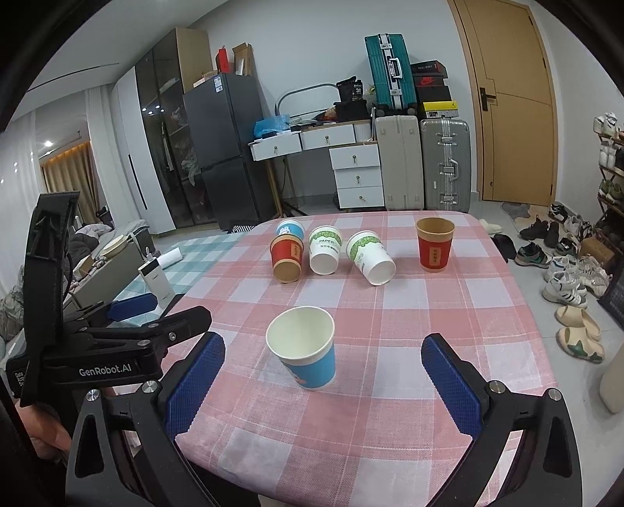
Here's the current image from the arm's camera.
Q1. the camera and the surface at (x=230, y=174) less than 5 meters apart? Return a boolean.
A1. true

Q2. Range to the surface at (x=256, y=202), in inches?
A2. around 84 inches

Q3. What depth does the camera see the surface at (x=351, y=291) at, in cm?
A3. around 41 centimeters

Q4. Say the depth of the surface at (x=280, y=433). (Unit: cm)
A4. around 22 centimeters

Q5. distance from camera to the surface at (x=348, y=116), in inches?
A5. around 61 inches

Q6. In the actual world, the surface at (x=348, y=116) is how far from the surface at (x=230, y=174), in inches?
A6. around 47 inches

